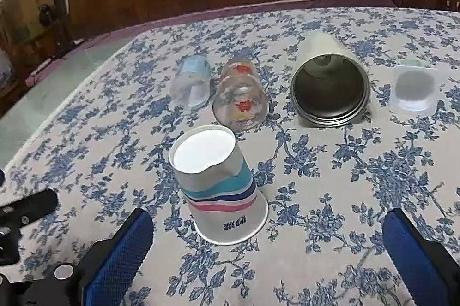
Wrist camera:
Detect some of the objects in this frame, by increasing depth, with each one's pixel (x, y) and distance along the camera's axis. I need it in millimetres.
1. white plastic container: [415, 90]; 310 mm
2. clear plastic cup: [240, 102]; 377 mm
3. clear plastic cup: [190, 88]; 399 mm

